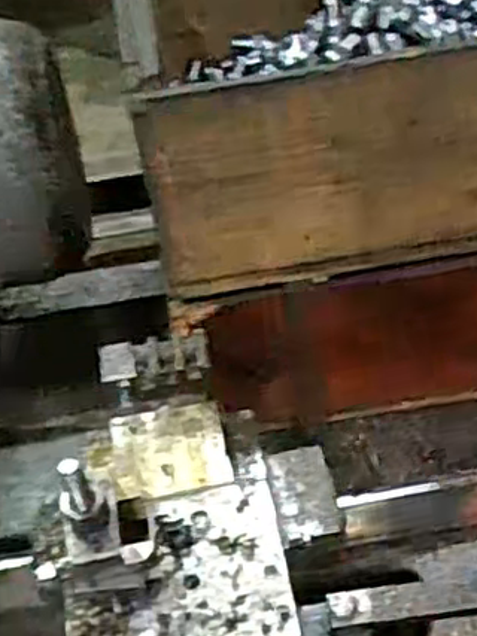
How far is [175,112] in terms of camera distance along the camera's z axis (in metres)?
0.539

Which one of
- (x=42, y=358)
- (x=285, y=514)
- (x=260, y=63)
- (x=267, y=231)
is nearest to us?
(x=285, y=514)

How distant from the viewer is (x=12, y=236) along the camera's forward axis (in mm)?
663

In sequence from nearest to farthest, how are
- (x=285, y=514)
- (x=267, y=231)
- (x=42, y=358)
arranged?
(x=285, y=514) → (x=267, y=231) → (x=42, y=358)

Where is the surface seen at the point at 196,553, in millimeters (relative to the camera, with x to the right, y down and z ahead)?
(-22, 122, 469)

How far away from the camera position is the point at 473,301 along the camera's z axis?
668 millimetres

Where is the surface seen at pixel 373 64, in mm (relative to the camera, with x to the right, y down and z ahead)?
(77, -143, 536)

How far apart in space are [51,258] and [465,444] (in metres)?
0.357

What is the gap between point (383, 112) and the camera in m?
0.559

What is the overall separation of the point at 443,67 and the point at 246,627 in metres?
0.333

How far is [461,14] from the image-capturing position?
0.708 m

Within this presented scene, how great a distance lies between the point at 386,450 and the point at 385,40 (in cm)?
31.1

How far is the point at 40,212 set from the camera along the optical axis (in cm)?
66.7

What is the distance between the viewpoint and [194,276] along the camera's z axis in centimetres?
61.7

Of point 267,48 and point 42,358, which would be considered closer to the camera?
point 267,48

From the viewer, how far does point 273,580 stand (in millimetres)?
453

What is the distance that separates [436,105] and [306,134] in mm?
79

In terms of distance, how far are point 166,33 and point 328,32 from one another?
0.155 meters

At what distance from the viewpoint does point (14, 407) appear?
0.897 metres

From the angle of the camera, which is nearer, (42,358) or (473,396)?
(473,396)

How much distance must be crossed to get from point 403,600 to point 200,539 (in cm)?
11.6

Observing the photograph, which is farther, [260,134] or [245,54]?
[245,54]

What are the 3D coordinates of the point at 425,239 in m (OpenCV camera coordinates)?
(0.127, -0.053, 0.624)
